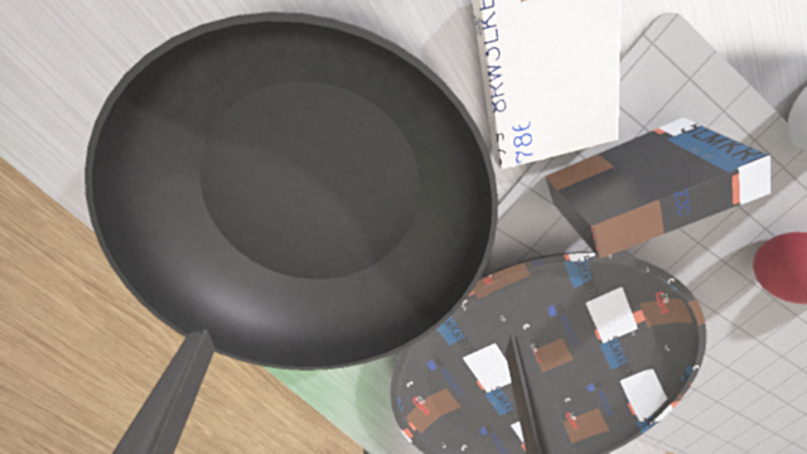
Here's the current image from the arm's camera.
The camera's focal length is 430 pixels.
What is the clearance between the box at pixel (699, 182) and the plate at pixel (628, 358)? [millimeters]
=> 23
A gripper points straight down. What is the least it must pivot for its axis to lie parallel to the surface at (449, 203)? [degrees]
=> 52
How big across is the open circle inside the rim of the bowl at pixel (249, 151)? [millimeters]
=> 160
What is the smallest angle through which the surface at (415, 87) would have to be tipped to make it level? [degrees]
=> 49
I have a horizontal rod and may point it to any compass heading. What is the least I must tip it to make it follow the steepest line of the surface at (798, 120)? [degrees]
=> 90
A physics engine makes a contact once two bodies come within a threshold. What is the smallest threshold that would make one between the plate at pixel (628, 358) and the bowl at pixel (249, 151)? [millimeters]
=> 13
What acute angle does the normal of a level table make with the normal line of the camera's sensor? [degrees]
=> 30
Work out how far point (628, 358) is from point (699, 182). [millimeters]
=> 166
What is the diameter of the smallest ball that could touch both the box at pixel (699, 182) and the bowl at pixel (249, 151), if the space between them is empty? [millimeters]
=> 35
